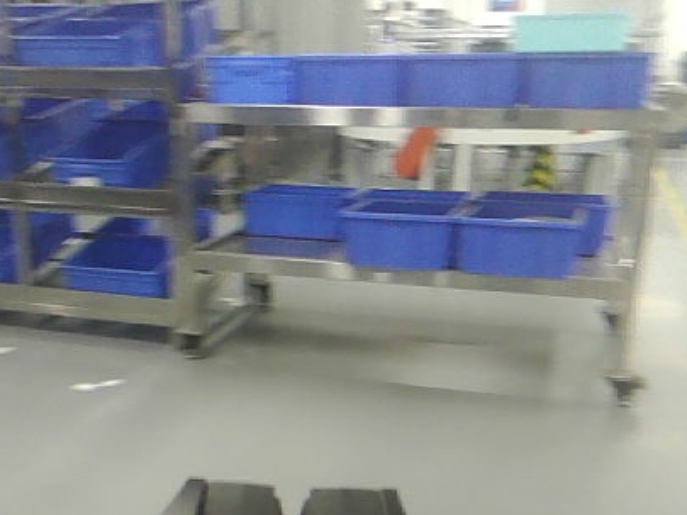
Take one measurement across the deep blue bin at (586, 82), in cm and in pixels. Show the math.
Real size ≈ 14.0 cm
Opposite edges: (586, 55), (586, 107)
Apparent size = 107 - 55 = 52 px
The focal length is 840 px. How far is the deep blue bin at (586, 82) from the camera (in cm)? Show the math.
Distance from the camera = focal length · real size / apparent size = 840 · 14.0 / 52 = 226.2 cm
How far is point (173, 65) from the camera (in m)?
2.653
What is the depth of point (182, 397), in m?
2.519
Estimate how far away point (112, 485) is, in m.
2.040
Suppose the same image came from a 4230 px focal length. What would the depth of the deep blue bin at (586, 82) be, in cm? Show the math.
Distance from the camera = focal length · real size / apparent size = 4230 · 14.0 / 52 = 1138.8 cm
